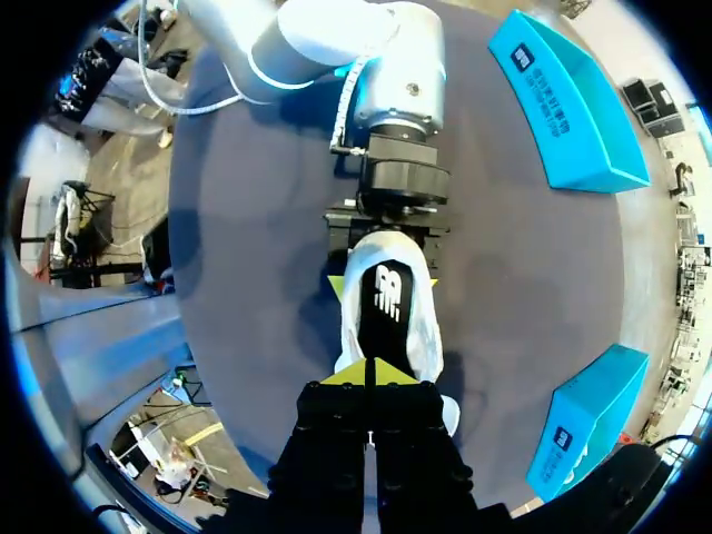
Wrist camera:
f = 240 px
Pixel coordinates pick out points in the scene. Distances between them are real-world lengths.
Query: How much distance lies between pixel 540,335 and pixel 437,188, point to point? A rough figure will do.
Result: 34 cm
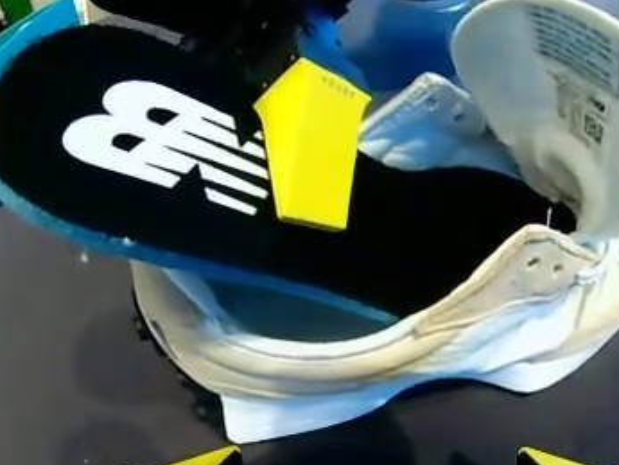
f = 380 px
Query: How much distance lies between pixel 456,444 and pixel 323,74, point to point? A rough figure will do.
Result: 17 cm
